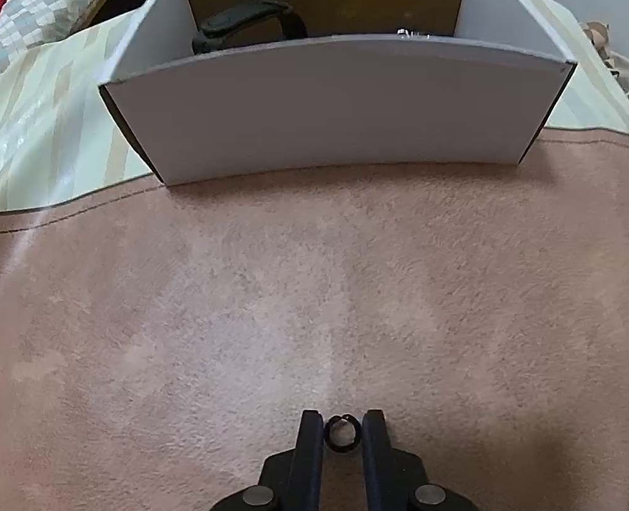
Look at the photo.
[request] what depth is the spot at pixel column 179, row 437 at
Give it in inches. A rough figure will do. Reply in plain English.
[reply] Estimated at 5 inches.
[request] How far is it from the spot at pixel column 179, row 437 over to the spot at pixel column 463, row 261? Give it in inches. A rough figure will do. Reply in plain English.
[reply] ~5 inches
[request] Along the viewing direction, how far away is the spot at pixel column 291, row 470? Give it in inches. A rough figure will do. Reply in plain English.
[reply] The camera is 3 inches from the spot at pixel column 291, row 470.
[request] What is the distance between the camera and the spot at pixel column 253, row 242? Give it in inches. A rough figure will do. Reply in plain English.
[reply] Maybe 6 inches.
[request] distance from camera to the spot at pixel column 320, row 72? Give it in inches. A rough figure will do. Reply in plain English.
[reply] It's 5 inches away.
